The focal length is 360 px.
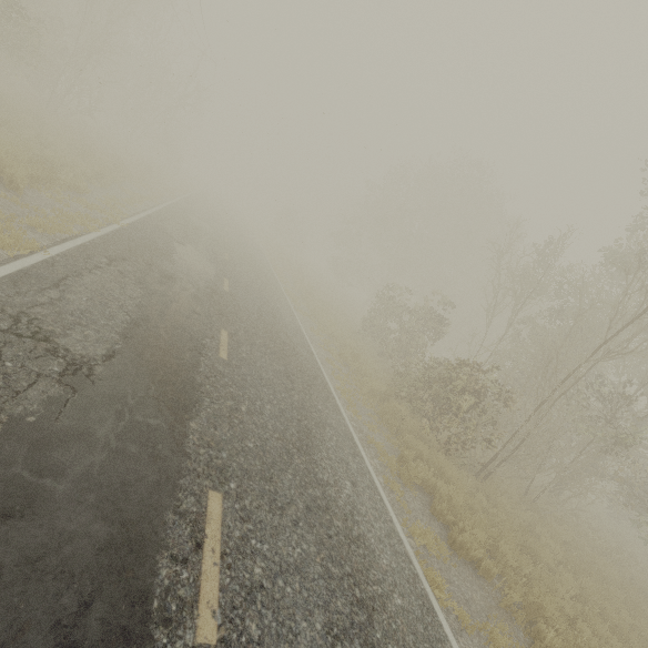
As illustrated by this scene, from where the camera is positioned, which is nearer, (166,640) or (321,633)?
(166,640)

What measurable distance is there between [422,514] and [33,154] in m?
15.5

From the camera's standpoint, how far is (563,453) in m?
11.8

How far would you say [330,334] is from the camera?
17868 mm

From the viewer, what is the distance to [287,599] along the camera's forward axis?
3479 mm

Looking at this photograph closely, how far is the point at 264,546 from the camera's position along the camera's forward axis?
3.85 metres

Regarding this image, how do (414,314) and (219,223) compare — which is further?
(219,223)

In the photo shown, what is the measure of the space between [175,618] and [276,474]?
95.2 inches

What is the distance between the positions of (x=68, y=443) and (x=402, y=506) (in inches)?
244

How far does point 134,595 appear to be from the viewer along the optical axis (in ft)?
8.83

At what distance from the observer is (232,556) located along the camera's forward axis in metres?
3.50

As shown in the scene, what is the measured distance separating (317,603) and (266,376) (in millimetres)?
4694

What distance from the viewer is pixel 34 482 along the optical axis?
2968 mm

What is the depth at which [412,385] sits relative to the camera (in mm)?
13483

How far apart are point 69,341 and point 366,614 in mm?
5079

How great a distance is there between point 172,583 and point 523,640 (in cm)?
636

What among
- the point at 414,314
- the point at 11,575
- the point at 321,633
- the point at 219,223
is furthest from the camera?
the point at 219,223

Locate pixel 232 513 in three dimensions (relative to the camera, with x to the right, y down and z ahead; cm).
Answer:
(-103, 214, 396)

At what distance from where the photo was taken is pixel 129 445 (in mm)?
3889

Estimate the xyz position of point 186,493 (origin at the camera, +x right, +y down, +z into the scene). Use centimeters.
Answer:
(-149, 184, 381)

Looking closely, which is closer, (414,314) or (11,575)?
(11,575)

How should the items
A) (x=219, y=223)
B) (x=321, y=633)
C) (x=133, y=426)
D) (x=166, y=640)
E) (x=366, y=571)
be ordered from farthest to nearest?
(x=219, y=223), (x=366, y=571), (x=133, y=426), (x=321, y=633), (x=166, y=640)
